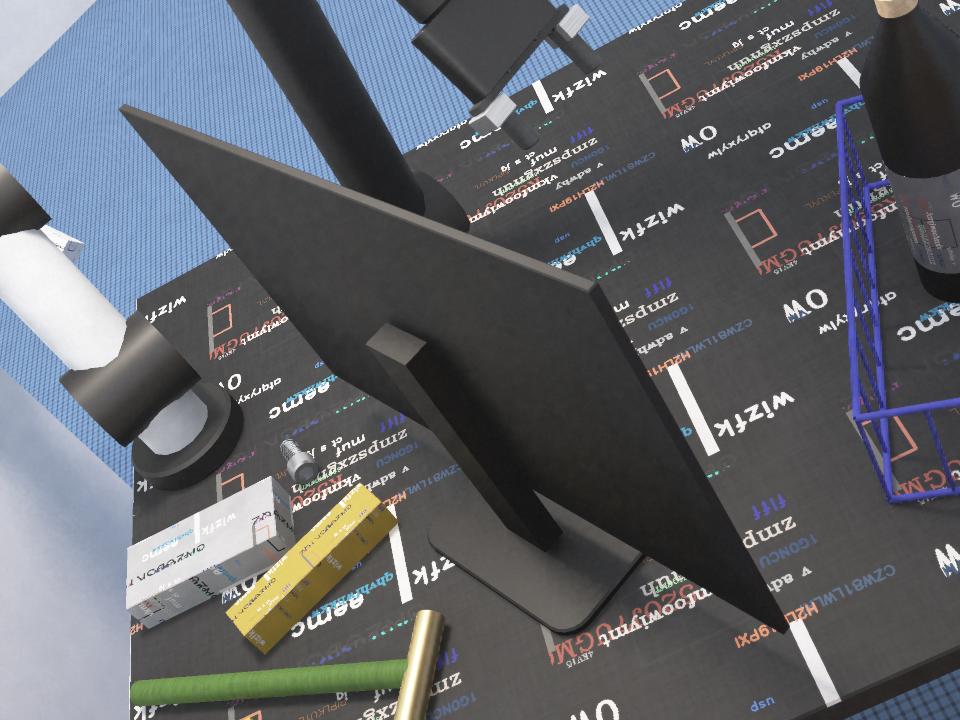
Operator: What's the depth of the bolt at pixel column 299, row 462 in this frame? I need it in centimeters.
Robot: 136 cm
Operator: Depth check: is point column 124, row 463 in front of the hammer at pixel column 316, row 678 from the camera's point of view?
Robot: No
Operator: Relative to the camera, is point column 921, row 697 farther off than point column 496, row 474?
Robot: Yes
Operator: Which is the closer of the two, point column 43, row 717 or point column 486, row 557?
Robot: Point column 486, row 557
Operator: The box at pixel column 312, row 568 is how far from the camera? I need it in centimeters.
Robot: 123 cm
Operator: What's farther from the viewpoint: point column 695, row 109 or point column 389, row 571?
Robot: Point column 695, row 109
